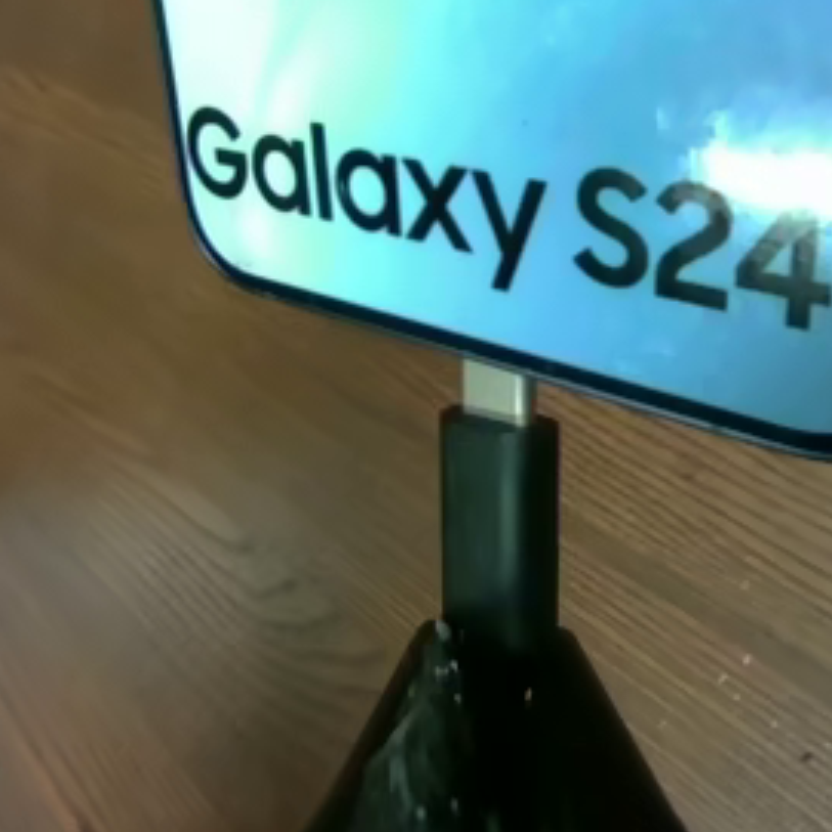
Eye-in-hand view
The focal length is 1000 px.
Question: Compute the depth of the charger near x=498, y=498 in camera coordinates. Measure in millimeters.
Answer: 85 mm

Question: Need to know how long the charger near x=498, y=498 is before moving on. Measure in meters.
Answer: 0.024 m

